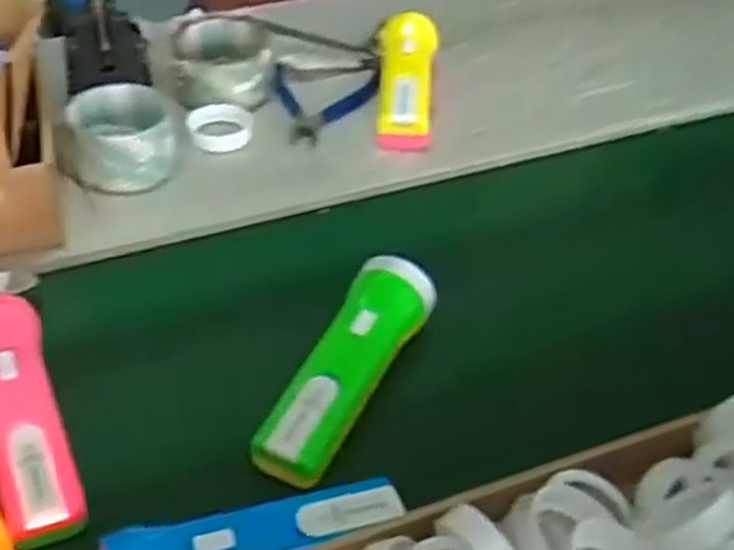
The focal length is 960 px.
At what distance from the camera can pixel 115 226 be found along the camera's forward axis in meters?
0.73

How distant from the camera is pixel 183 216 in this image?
0.73 meters

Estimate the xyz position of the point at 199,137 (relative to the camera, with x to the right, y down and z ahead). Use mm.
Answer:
(-140, -115, 797)

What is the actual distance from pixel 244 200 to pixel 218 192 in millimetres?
21

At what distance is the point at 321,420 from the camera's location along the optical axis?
0.55 m

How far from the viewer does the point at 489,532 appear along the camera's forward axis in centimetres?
43.5

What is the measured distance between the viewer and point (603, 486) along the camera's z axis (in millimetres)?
506

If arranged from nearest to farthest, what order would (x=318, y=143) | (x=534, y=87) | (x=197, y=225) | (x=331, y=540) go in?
(x=331, y=540), (x=197, y=225), (x=318, y=143), (x=534, y=87)

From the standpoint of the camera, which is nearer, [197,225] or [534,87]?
[197,225]

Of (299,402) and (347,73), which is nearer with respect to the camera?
(299,402)

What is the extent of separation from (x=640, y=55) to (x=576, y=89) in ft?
0.30

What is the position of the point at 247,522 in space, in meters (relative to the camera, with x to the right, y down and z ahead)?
(-0.062, 0.128, 0.493)

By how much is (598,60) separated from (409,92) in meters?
0.23

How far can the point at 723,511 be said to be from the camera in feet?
1.46

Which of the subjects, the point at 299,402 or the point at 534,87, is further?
the point at 534,87

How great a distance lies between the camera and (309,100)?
0.85 meters

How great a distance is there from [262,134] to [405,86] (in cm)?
12.8

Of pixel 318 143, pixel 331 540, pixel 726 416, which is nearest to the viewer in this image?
pixel 331 540

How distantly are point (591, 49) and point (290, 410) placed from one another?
1.836ft

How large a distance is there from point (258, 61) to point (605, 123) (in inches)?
12.14

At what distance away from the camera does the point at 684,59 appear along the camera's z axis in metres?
0.90

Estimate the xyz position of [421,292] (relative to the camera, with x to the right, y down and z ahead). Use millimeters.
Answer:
(35, 12, 622)

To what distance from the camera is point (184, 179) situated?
0.75 metres
